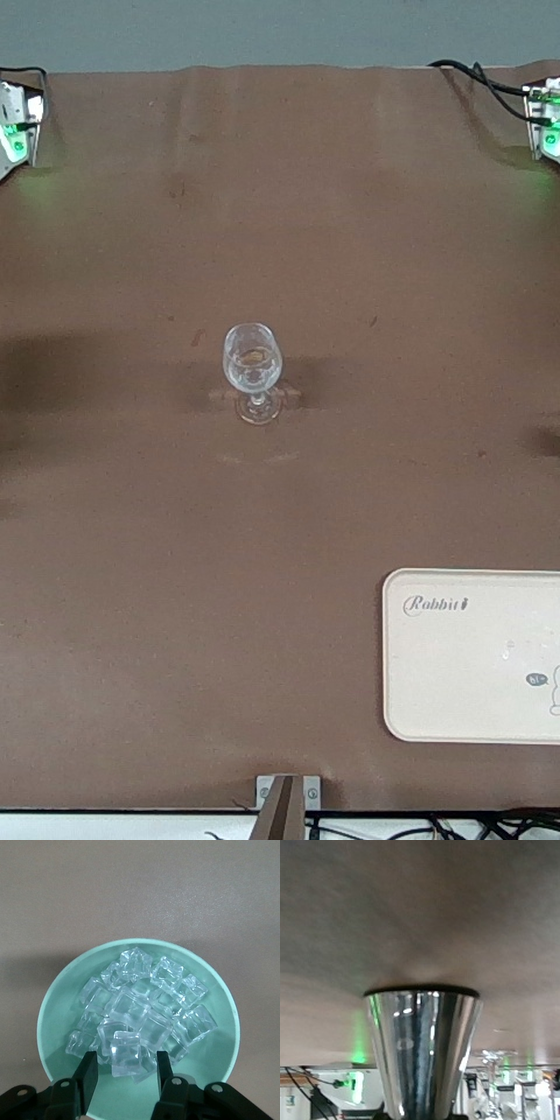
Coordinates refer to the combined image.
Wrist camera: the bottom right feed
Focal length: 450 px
> At what distance from the camera does the brown table at (445,854) appear?
~2.3 in
> Estimate depth: the surface at (510,999).
~6.5 in
> From the camera's viewpoint, is the surface at (301,1002) closer in than the shiny metal measuring cup at (422,1051)? Return a boolean.
false
